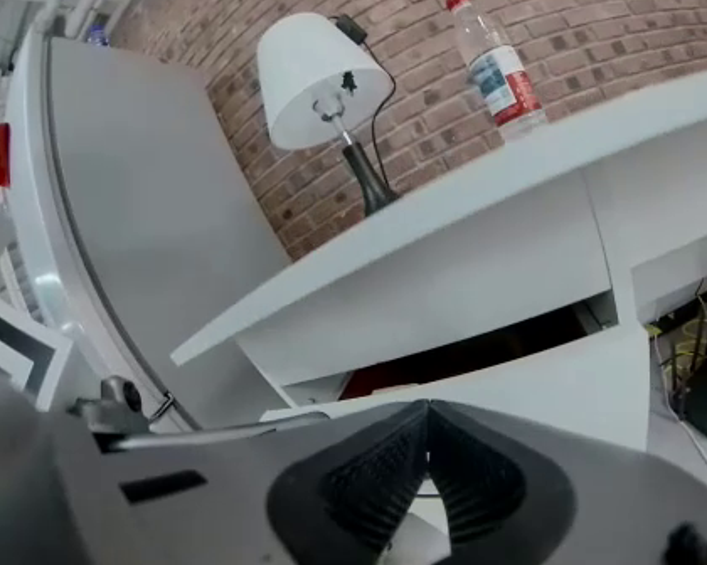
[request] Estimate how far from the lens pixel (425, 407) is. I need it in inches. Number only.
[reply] 4
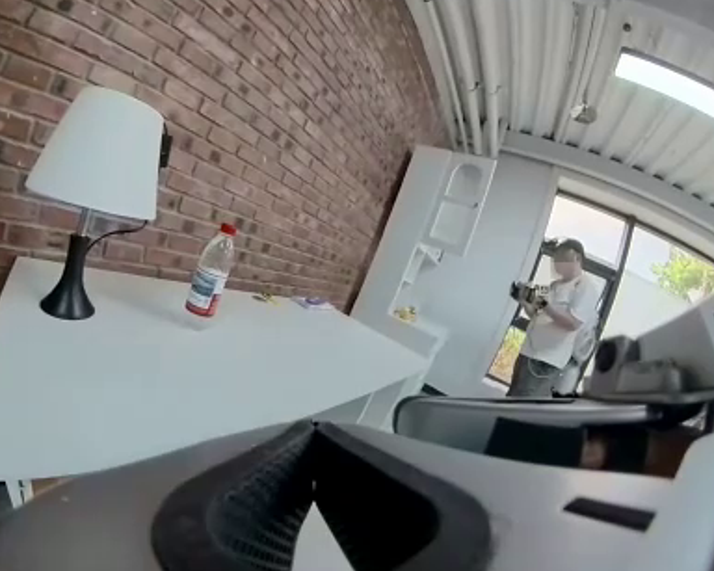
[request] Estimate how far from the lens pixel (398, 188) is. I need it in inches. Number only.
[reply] 79
